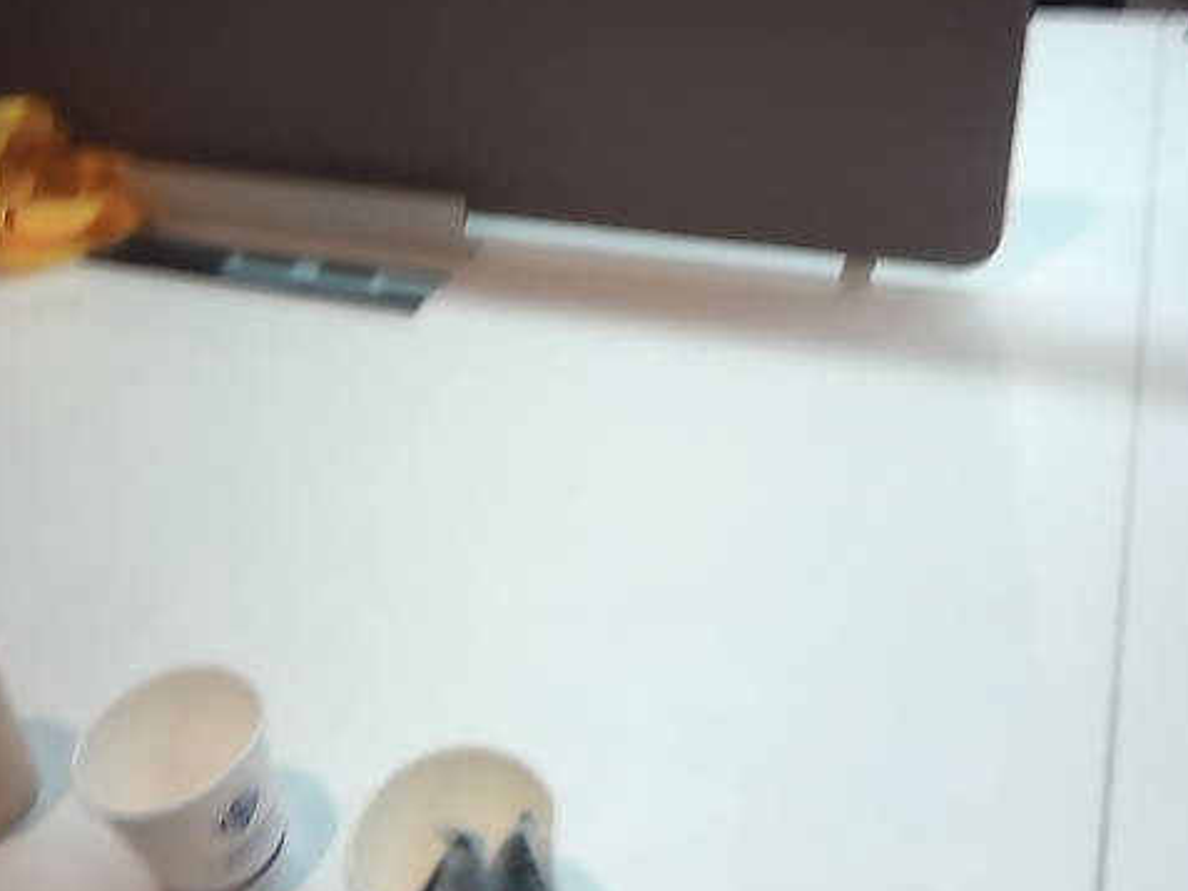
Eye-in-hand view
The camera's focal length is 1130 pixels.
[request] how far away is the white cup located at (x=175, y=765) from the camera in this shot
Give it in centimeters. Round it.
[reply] 46 cm
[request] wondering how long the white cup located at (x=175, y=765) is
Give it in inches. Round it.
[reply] 4 in
